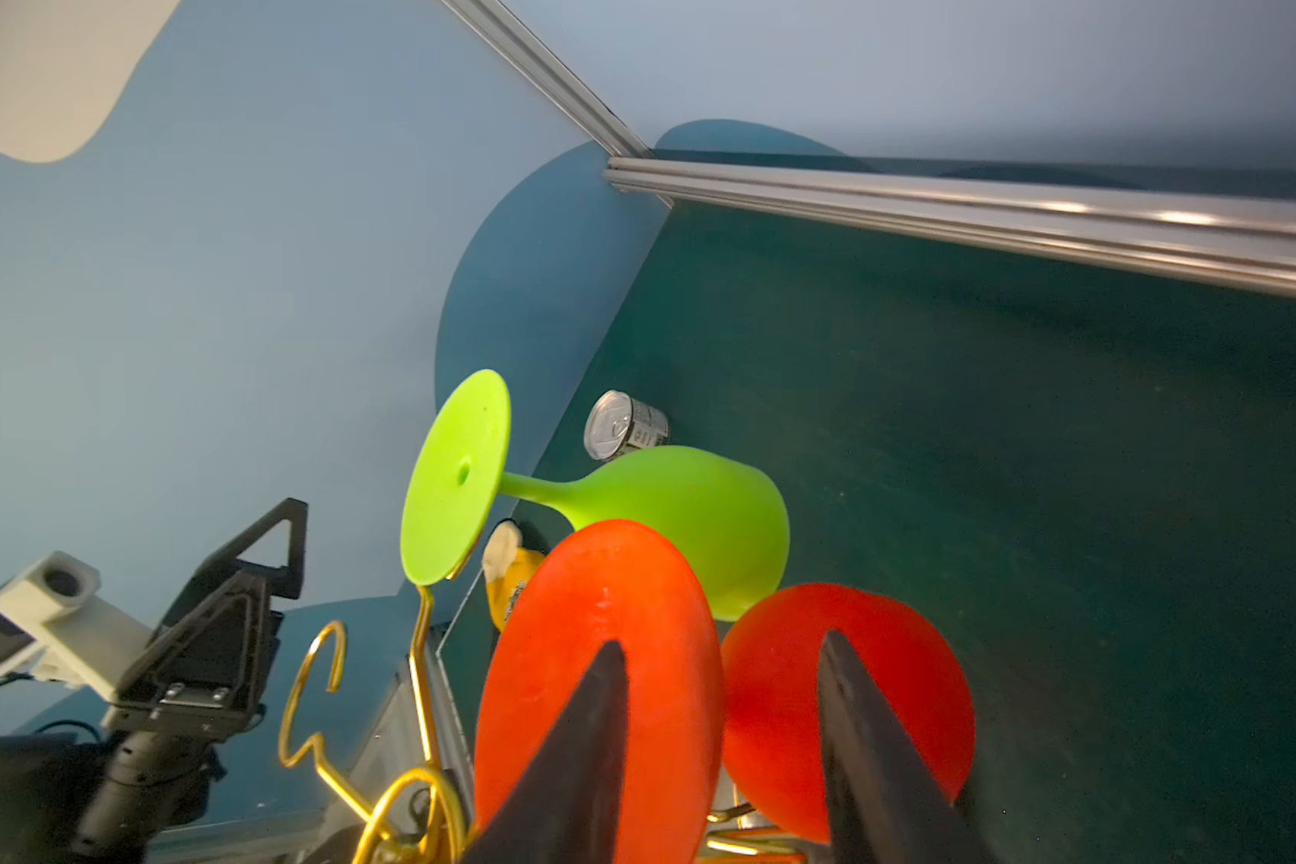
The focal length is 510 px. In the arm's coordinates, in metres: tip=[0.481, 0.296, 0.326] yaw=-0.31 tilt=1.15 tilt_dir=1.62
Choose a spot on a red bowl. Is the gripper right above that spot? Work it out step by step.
Red bowl: pixel (910, 687)
Going straight down, the gripper lands at: (712, 662)
Offset right in the image ≈ -0.002 m
Offset up in the image ≈ -0.003 m
Image right, in the arm's axes = (cos(yaw), sin(yaw)) = (cos(-0.31), sin(-0.31)) = (0.952, -0.305)
Image up, in the arm's axes = (-sin(yaw), cos(yaw)) = (0.305, 0.952)
Move = offset right * image right + offset up * image up = -0.002 * (0.952, -0.305) + (-0.003) * (0.305, 0.952) = (-0.003, -0.002) m
Target = tip + move = (0.481, 0.296) + (-0.003, -0.002) = (0.478, 0.294) m
Length of the move = sqrt((-0.003)^2 + (-0.002)^2) = 0.004 m
Lined up (within 0.02 m)? 0.004 < 0.02, so yes
